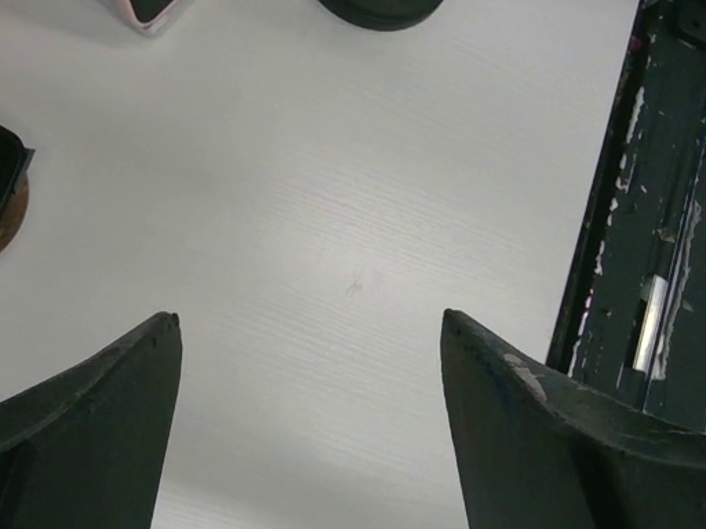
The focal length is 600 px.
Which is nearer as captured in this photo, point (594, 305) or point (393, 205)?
point (393, 205)

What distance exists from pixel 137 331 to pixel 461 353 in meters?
0.07

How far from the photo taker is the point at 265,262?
1.192 ft

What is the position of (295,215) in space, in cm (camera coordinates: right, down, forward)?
(-3.6, -3.1, 37.1)

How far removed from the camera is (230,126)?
0.36 m

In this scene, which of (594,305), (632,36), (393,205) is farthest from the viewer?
(632,36)

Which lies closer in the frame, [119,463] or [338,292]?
[119,463]

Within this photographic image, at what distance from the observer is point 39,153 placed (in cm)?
33.2

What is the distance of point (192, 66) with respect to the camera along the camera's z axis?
1.182 ft

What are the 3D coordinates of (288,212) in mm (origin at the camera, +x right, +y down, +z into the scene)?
(-41, -32, 370)

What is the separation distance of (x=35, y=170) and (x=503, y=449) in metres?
0.32

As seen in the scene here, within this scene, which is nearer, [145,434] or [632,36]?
[145,434]

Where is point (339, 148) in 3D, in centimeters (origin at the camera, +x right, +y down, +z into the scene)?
(-0.9, -7.5, 38.3)

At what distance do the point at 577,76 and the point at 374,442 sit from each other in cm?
29.6

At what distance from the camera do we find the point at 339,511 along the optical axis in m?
0.36

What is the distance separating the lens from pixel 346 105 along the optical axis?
15.21 inches

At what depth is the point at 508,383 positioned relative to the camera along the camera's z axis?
9.9 cm

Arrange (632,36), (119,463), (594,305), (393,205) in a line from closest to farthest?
(119,463) → (393,205) → (594,305) → (632,36)

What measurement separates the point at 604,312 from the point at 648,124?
5.73 inches

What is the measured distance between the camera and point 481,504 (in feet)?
0.38

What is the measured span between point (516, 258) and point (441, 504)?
0.17 m

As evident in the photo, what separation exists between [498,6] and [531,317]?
22.1 cm

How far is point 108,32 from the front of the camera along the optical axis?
0.35 m
